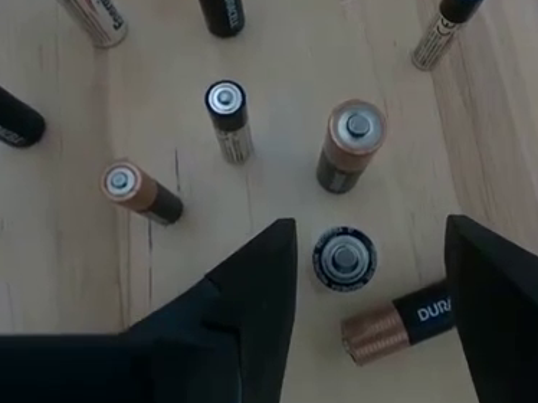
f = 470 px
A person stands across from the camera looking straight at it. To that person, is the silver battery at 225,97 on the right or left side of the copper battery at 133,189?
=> Left
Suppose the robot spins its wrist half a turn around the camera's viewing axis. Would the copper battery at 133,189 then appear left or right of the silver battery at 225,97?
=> Right
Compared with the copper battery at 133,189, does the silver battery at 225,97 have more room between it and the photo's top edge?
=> No
